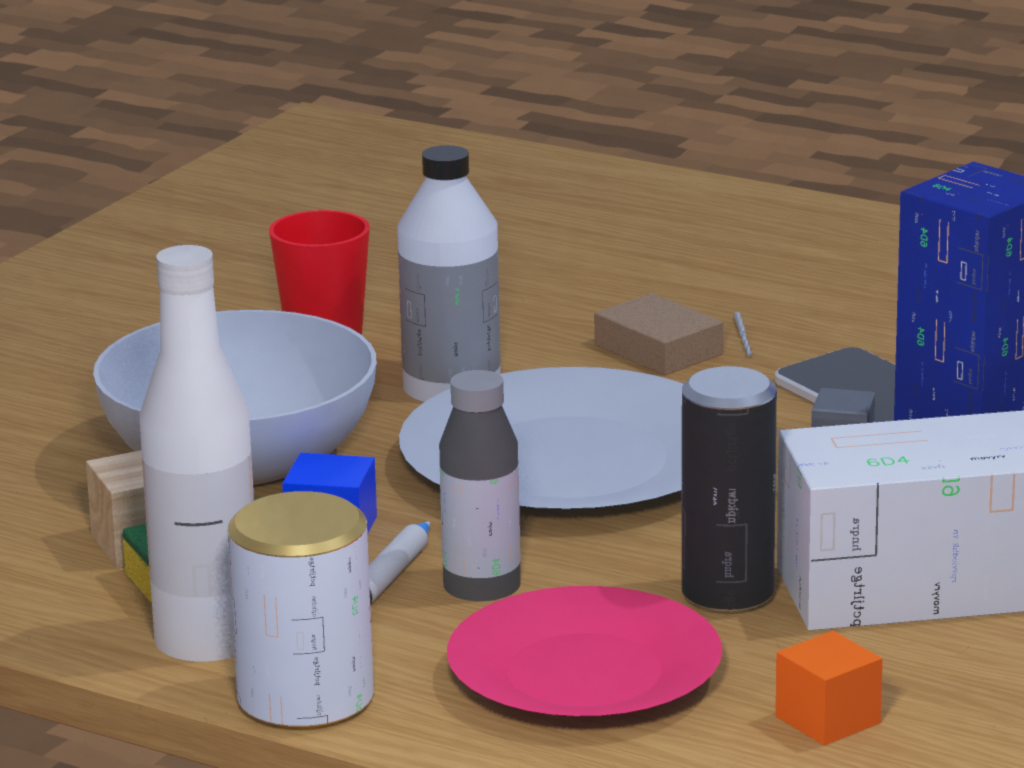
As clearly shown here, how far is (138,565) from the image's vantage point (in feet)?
6.465

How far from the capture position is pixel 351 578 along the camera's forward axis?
1.801 metres

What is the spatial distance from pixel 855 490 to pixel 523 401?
1.178ft

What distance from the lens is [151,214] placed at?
2547 mm

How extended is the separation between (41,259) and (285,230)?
280 mm

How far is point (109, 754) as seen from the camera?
135.57 inches

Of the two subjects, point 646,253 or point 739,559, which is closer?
point 739,559

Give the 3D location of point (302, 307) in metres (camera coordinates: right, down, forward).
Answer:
(-0.137, -0.050, 2.237)

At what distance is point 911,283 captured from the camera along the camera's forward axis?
2020mm

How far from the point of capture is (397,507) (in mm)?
2076

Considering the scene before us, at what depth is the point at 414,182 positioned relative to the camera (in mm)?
2599

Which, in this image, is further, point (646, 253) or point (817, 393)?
point (646, 253)

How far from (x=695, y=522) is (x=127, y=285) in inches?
25.16

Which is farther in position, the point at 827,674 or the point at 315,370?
the point at 315,370

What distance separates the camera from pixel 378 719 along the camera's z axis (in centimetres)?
183.6

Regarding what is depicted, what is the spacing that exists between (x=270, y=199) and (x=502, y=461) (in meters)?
0.690

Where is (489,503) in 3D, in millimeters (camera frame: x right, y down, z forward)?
(-13, 68, 1936)
